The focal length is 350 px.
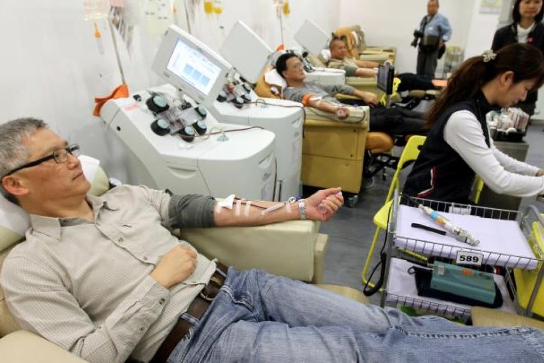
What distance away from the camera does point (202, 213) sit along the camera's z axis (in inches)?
48.8

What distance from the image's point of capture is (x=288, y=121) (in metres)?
2.04

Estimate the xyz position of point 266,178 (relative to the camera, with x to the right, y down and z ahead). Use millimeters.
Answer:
(-25, -17, 1717)

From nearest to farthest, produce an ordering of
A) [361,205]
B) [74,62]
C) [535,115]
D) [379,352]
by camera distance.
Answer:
[379,352], [74,62], [361,205], [535,115]

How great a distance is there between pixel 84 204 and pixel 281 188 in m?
1.22

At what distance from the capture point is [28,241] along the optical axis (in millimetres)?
978

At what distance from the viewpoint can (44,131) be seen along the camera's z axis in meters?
1.04

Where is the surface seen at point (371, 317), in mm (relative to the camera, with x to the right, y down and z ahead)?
(291, 398, 1030)

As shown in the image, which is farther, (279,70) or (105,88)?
(279,70)

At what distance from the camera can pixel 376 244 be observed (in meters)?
2.25

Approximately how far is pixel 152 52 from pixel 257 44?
2.02ft

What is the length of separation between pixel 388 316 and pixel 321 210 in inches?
15.7

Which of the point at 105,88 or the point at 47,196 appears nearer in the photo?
the point at 47,196

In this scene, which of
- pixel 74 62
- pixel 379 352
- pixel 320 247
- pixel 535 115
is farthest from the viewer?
pixel 535 115

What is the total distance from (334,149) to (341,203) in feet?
4.36

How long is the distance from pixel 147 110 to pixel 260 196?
25.6 inches

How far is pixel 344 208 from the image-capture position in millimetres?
2717

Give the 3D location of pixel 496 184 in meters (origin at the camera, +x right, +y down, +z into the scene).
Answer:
(0.90, 0.01, 1.42)

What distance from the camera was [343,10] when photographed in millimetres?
6906

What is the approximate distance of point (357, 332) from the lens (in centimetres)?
98

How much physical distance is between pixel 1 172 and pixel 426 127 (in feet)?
5.57

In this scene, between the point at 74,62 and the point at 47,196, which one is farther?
the point at 74,62

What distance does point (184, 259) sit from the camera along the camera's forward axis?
109 centimetres
